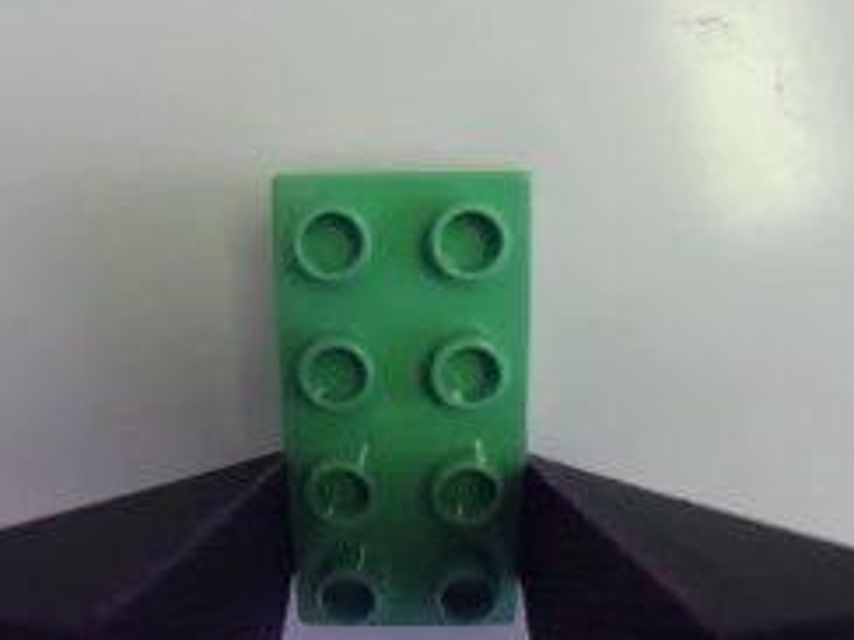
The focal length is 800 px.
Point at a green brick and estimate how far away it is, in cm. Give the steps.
Position in the image: (404, 246)
Edge pixels: (281, 398), (523, 398)
Size in the image = 523 - 281 = 242 px
Physical size ≈ 3.3 cm
Distance from the camera = focal length * physical size / size in the image = 800 * 3.3 / 242 = 10.9 cm
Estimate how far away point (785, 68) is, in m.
0.116
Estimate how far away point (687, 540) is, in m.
0.067
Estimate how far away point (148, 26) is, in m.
0.123
